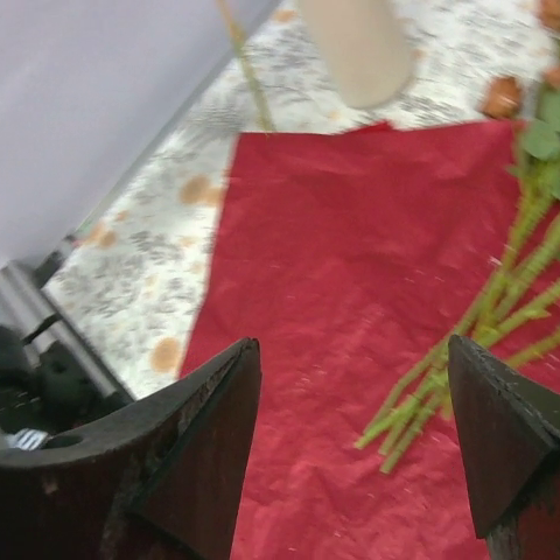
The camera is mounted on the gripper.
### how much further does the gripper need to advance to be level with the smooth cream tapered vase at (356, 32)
~43.0 centimetres

